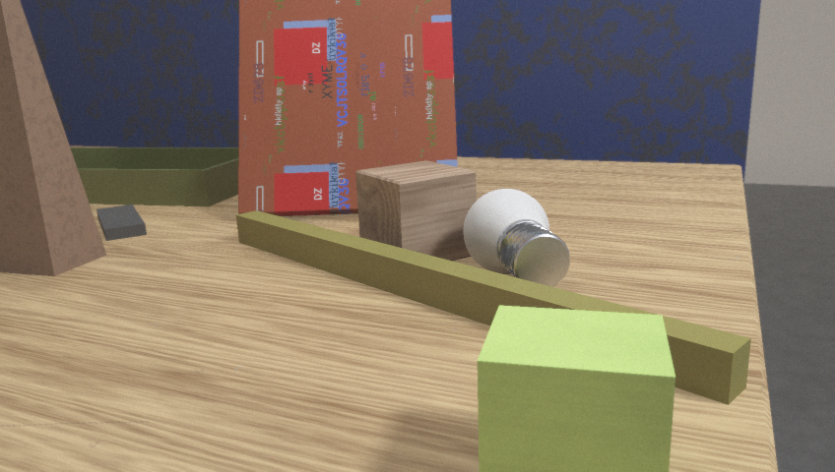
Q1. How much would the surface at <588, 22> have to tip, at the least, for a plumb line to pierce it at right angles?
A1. around 90 deg

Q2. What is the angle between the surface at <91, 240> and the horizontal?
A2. around 90 deg

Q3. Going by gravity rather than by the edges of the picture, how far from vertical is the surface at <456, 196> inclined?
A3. around 0 deg

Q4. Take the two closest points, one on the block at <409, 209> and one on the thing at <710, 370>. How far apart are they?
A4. around 0.010 m

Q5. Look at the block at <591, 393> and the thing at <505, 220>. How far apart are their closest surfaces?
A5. around 0.089 m

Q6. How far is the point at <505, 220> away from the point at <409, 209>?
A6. around 0.055 m

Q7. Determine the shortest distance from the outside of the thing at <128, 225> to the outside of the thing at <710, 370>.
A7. around 0.074 m

